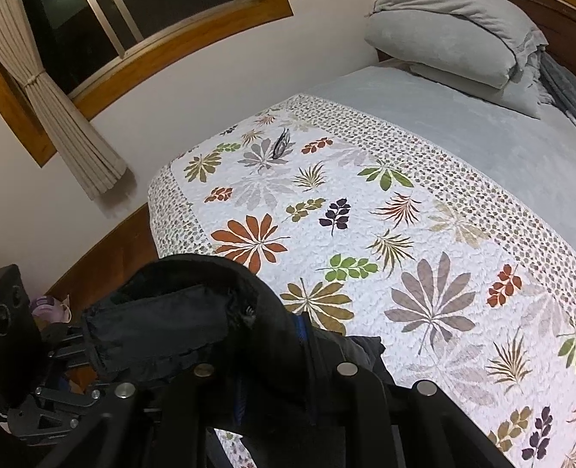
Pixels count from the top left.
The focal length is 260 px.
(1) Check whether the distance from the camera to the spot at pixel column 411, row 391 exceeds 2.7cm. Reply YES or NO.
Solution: YES.
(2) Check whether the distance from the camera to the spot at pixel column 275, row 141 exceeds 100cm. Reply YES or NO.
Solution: NO.
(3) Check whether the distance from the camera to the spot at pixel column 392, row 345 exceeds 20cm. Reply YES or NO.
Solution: YES.
